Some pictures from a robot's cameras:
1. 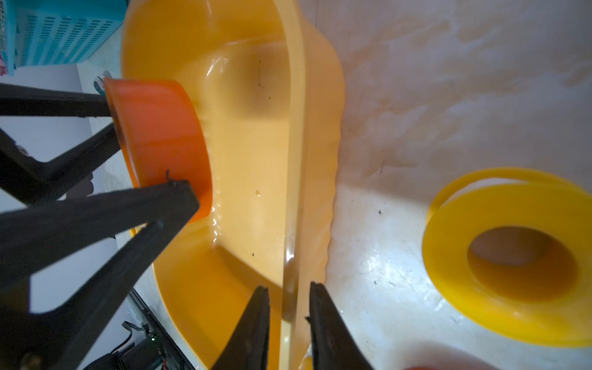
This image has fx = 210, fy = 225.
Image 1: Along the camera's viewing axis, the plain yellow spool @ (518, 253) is 9.1 centimetres out.
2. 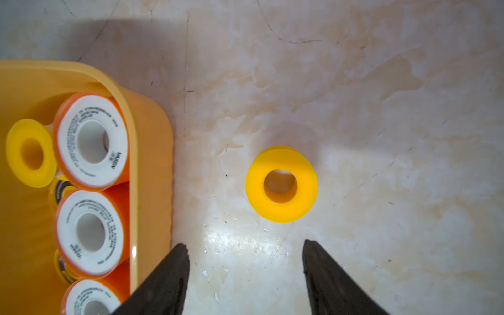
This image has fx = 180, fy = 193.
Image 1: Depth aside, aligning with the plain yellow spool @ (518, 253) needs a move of 9.9 centimetres right and 2.0 centimetres up.
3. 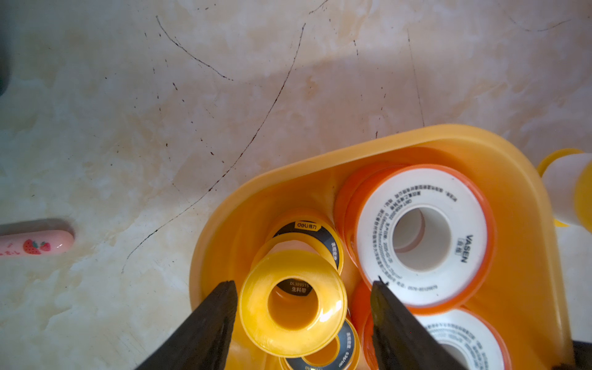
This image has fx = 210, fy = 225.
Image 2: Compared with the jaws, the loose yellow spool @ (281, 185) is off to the right.
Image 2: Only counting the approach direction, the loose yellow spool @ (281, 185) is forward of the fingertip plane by 7.6 centimetres.
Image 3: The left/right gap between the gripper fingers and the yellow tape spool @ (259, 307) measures 1.9 centimetres left.
